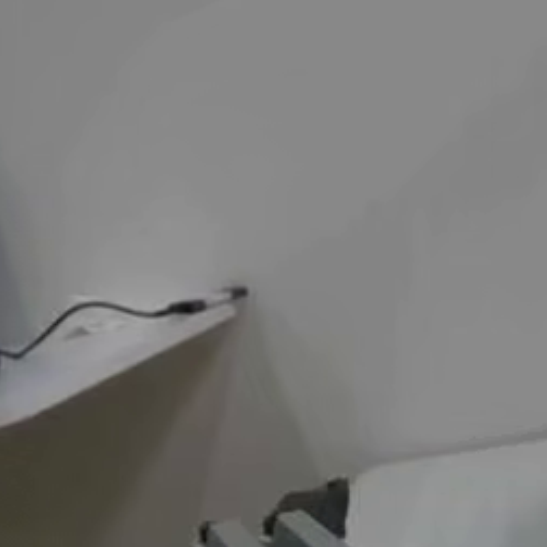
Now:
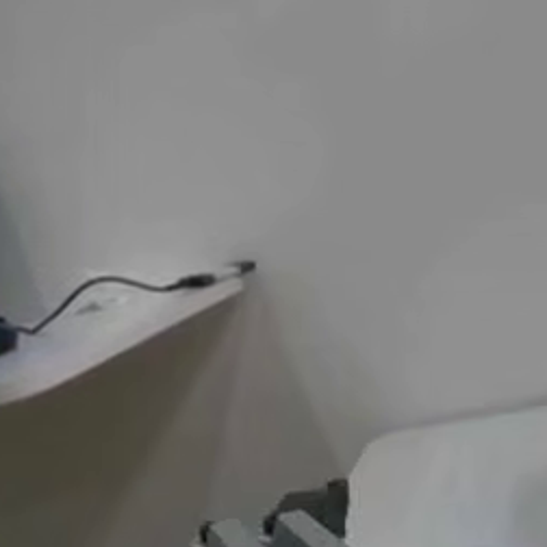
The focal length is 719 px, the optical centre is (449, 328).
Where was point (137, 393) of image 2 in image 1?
[125, 420]
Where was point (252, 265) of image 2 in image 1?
[244, 292]
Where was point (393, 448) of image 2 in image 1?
[384, 481]
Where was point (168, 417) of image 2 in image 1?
[155, 445]
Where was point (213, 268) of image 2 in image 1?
[204, 293]
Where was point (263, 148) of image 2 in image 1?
[258, 174]
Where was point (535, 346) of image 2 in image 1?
[530, 378]
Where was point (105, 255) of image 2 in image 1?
[96, 278]
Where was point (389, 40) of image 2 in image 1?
[387, 68]
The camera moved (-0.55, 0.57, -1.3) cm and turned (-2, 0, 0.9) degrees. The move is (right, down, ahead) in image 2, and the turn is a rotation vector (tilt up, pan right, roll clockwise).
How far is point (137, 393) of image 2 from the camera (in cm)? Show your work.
Match in image 1: (125, 420)
Lens distortion: small
Corrected for the turn = (125, 420) rotated by (2, 0, -0.9) degrees = (128, 400)
Shift in x = 128 - 137 = -9 px, too small to triangulate
Estimated depth ~ 85.0 cm
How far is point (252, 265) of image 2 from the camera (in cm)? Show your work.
Match in image 1: (244, 292)
Lens distortion: small
Corrected for the turn = (244, 292) rotated by (2, 0, -0.9) degrees = (243, 270)
Shift in x = 243 - 252 = -9 px, too small to triangulate
Estimated depth ~ 78.6 cm
